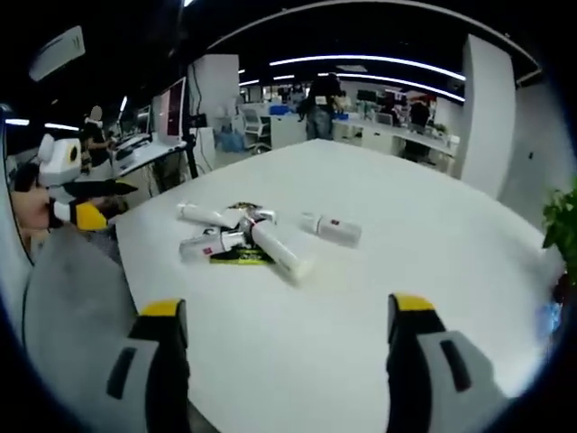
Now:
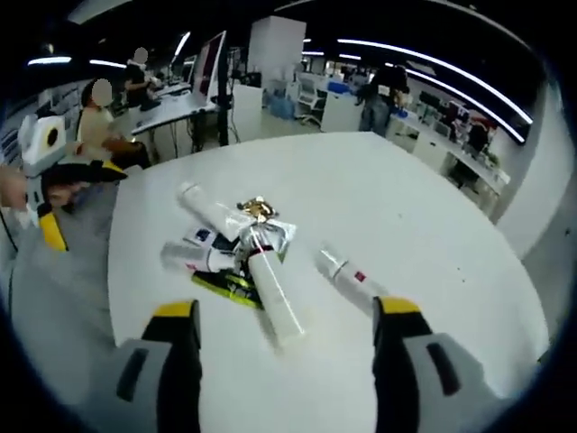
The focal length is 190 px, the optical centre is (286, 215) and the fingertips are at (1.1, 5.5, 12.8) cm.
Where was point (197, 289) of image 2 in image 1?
[215, 266]
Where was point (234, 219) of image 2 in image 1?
[230, 214]
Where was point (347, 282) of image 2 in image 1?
[327, 229]
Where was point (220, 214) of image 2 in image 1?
[217, 215]
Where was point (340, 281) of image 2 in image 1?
[322, 231]
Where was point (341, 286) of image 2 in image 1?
[324, 234]
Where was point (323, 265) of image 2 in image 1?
[306, 226]
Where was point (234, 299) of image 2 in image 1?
[247, 264]
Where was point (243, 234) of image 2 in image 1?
[242, 221]
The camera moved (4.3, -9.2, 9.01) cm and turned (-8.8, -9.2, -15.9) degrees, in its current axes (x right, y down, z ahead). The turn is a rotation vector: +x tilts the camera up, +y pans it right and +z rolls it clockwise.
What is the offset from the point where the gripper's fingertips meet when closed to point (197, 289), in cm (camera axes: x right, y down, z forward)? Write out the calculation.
In image 1: (215, 266)
Lens distortion: too large to triangulate
Depth ≈ 22.9 cm
Right of the camera ≈ -12.4 cm
Down from the camera ≈ 10.3 cm
Offset = (right, down, depth) - fingertips = (-12.4, 10.3, 22.9) - (1.1, 5.5, 12.8) = (-13.5, 4.8, 10.1) cm
Between the fingers? no
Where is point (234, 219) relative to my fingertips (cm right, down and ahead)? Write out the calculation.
In image 1: (230, 214)
Lens distortion: small
Corrected for the turn = (230, 214) rotated by (8.8, 9.2, 15.9) degrees = (267, 174)
Shift in y = 174 - 219 = -45 px
Pixels from centre = 174 - 215 = -41 px
Depth = (focal length × move down - pixels from centre × move ahead) / shift = (190 × (-9.2) - (-41) × 9.01) / (-45) = (-1748 - (-369.41)) / (-45) = -1378.59 / (-45) = 30.6 cm
Right of the camera ≈ -8.7 cm
Down from the camera ≈ 0.7 cm
Offset = (right, down, depth) - fingertips = (-8.7, 0.7, 30.6) - (1.1, 5.5, 12.8) = (-9.8, -4.8, 17.8) cm
Between the fingers? no
